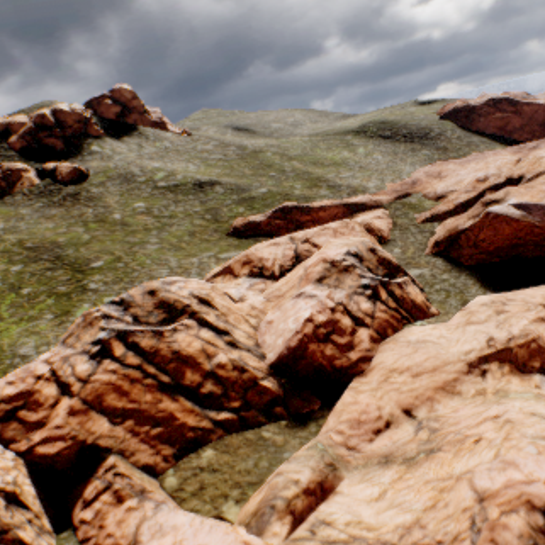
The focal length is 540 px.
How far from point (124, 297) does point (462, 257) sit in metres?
30.1

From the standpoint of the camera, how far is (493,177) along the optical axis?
2303 inches

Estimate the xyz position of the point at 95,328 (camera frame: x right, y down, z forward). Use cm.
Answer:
(-1043, 345, 3616)

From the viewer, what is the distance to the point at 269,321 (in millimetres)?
40859

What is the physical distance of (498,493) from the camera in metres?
20.6

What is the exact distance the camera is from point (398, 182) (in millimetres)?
69528

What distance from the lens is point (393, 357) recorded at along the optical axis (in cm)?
3525

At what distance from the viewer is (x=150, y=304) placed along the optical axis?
125 feet

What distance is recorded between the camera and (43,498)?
100ft

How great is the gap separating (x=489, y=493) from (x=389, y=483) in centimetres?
619

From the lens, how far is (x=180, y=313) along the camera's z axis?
123 ft

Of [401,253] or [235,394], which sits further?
[401,253]

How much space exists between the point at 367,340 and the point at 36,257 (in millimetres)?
36003

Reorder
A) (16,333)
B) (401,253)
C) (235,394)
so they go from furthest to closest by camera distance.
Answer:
(401,253), (16,333), (235,394)

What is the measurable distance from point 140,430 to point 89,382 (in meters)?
3.96

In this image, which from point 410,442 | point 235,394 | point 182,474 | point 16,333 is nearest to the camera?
point 410,442

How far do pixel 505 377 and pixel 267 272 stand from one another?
923 inches

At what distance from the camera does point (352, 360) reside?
36.1m

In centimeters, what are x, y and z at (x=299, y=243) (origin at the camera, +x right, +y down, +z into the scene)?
(291, -274, 5252)

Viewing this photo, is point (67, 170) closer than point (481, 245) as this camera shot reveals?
No

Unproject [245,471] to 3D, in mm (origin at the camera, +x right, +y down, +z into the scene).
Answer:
(-1249, 10917, 30757)

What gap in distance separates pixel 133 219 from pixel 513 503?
53472 millimetres
